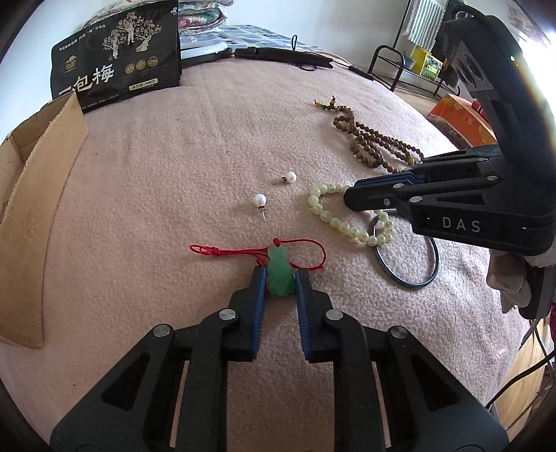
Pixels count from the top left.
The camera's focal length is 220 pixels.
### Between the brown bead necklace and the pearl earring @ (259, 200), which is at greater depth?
The brown bead necklace, I'd say.

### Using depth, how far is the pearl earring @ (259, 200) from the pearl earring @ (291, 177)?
The distance is about 3.3 centimetres.

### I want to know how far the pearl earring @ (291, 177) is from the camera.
The depth is 15.9 centimetres.

